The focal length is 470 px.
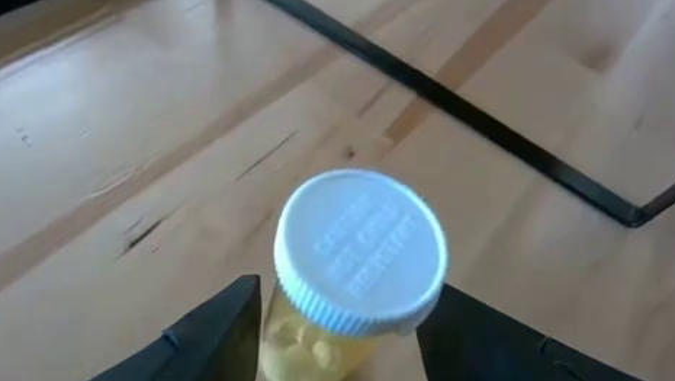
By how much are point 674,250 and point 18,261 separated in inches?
8.39

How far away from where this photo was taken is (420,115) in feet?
0.61

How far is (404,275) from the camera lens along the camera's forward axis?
7.1cm

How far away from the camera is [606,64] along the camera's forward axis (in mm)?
236

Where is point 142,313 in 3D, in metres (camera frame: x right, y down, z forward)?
(-0.052, 0.033, 0.121)

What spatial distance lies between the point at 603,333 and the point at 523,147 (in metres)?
0.07

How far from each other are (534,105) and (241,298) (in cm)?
16.4

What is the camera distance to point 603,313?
15.1 cm

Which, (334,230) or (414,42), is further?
(414,42)

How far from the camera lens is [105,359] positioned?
11.2 centimetres

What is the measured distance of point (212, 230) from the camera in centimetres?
13.9

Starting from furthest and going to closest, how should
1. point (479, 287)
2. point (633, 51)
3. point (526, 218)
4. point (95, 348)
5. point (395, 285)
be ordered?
point (633, 51)
point (526, 218)
point (479, 287)
point (95, 348)
point (395, 285)

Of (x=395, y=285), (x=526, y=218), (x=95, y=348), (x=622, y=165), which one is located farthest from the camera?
(x=622, y=165)

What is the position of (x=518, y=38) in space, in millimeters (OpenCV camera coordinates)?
(85, -72, 233)

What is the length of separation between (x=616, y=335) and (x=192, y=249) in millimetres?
132

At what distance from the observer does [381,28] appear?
0.22m

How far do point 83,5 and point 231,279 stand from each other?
0.425 ft

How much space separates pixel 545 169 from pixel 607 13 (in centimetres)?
14.0

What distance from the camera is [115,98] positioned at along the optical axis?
15.9 cm

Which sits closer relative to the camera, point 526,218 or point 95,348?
point 95,348

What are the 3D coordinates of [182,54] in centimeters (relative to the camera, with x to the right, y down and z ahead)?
(-5.9, -5.1, 17.7)

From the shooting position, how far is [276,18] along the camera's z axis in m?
0.20

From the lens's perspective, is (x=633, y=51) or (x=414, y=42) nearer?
(x=414, y=42)
